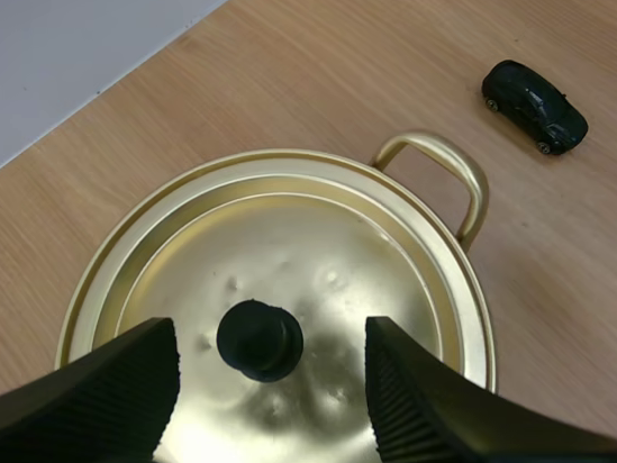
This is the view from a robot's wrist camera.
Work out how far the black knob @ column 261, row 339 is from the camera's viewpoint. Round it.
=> That's 15 cm.
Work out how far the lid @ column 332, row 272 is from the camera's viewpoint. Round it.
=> That's 18 cm.
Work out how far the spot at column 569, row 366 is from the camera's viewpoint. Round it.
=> That's 22 cm.
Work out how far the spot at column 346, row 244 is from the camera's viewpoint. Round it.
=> That's 19 cm.
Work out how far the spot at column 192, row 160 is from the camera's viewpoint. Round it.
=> That's 29 cm.
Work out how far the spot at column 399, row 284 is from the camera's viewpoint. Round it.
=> That's 18 cm.
